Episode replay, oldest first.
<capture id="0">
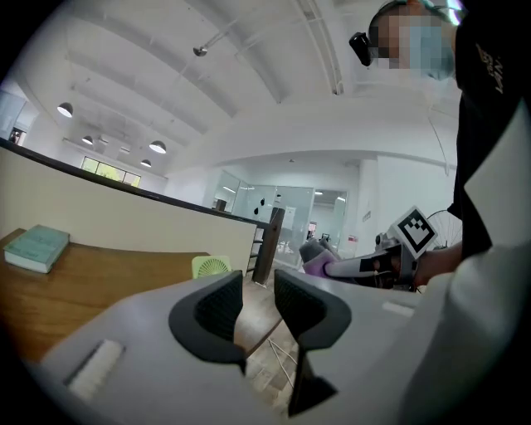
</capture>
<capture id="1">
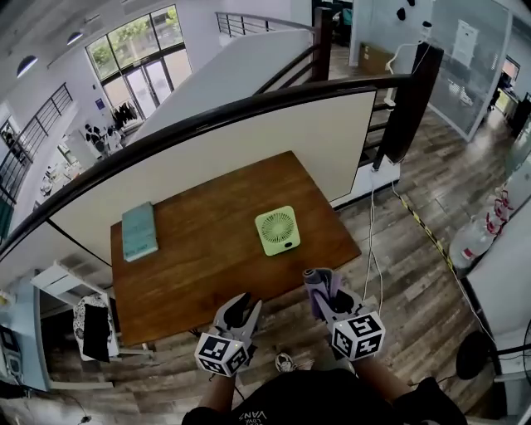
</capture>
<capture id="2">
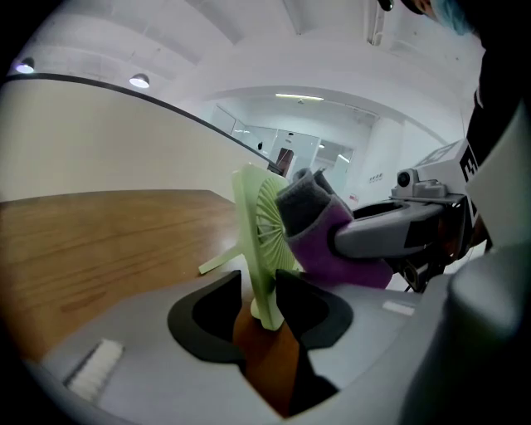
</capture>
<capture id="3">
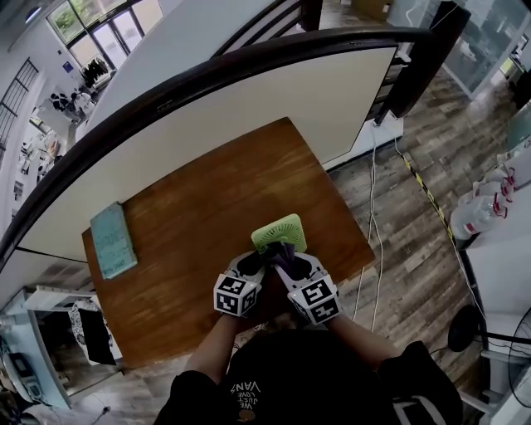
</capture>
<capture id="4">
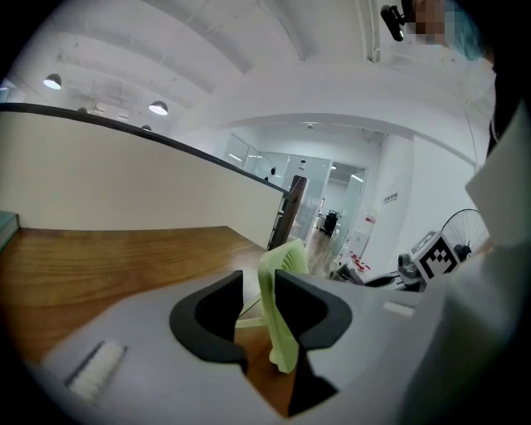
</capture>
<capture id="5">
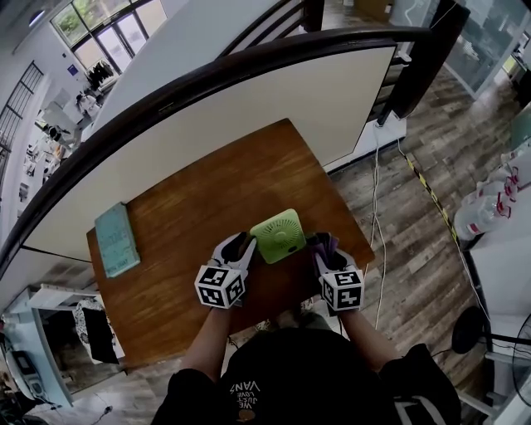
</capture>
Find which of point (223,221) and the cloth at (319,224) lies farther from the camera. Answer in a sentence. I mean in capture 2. Comparing point (223,221) with the cloth at (319,224), the object at greater depth is point (223,221).
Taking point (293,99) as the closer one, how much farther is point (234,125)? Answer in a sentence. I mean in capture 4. Relative to point (293,99), point (234,125) is further back by 0.92m.
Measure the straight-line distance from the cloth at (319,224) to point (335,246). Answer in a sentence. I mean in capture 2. The cloth at (319,224) and point (335,246) are 0.02m apart.
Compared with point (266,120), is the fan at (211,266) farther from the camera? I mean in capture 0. No.
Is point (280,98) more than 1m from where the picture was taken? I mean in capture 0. Yes.
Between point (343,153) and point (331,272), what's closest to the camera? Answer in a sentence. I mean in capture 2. From the camera's viewpoint, the closer of point (343,153) and point (331,272) is point (331,272).
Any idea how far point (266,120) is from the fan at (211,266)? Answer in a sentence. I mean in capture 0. A straight line from point (266,120) to the fan at (211,266) would be 2.93m long.
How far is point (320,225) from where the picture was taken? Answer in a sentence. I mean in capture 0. From the lens, point (320,225) is about 3.98m away.
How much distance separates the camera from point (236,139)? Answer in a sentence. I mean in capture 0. The camera is separated from point (236,139) by 2.74m.
